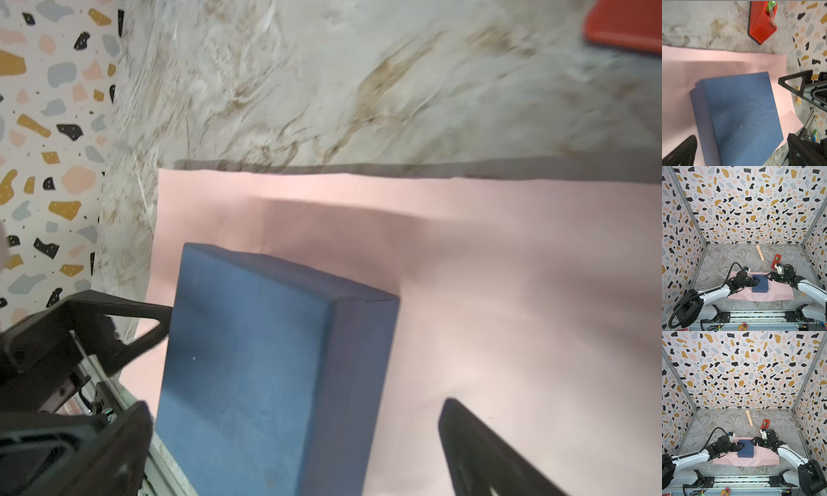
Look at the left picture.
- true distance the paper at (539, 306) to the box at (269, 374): 13 cm.
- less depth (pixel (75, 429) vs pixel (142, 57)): Pixel (75, 429).
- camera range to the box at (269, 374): 14 cm.
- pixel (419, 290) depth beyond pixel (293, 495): 5 cm.
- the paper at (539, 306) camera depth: 14 cm.
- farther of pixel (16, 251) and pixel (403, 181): Pixel (16, 251).
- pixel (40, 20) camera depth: 49 cm.
